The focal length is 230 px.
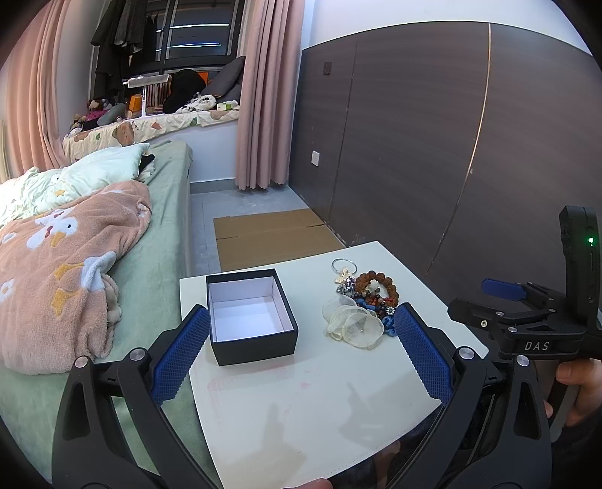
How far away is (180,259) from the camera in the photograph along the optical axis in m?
0.49

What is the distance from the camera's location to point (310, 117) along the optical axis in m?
1.45

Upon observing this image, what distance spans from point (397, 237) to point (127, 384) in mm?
1013

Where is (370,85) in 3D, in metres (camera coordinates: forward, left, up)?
(0.899, -0.331, 0.753)

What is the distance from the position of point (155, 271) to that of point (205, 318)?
37.2 cm

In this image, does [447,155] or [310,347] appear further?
[447,155]

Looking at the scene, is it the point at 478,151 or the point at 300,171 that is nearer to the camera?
the point at 478,151

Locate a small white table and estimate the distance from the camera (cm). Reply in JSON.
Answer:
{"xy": [309, 398], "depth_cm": 23.9}

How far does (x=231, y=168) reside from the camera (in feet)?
5.73

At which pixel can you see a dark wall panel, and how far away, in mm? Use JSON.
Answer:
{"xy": [432, 131], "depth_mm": 682}

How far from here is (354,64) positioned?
0.95m

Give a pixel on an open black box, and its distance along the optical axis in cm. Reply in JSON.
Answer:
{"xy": [251, 316], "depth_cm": 33.7}

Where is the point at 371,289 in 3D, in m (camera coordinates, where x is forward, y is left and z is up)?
(0.387, -0.121, -0.084)

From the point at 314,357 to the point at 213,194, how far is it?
169.4cm

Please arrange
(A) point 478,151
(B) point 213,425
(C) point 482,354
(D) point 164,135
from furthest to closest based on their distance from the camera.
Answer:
(D) point 164,135 → (A) point 478,151 → (C) point 482,354 → (B) point 213,425

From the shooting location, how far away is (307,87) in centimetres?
141.7

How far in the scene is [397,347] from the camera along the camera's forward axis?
31.0 cm

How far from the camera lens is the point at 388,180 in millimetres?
944

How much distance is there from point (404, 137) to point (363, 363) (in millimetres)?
858

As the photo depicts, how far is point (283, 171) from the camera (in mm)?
1813

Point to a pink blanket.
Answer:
(56, 263)
